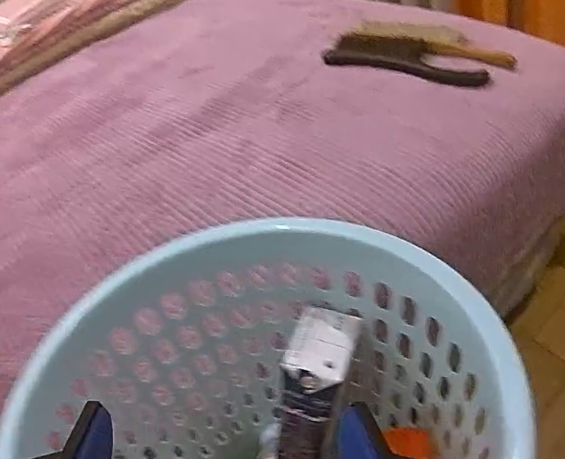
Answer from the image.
How far does the spot at column 250, row 306 lie from the point of view of this shot? approx. 334 millimeters
How far into the scene is the spot at column 2, row 270, counting from the camera? approx. 629 millimeters
How much more remote from the camera is the spot at column 27, row 321 than the spot at column 260, row 388? approx. 155 millimeters
Distance between the spot at column 27, row 321 and the spot at column 250, row 306 please approx. 352 millimeters
Which has the lower depth value, the spot at column 199, row 215 or the spot at column 476, row 353? the spot at column 476, row 353
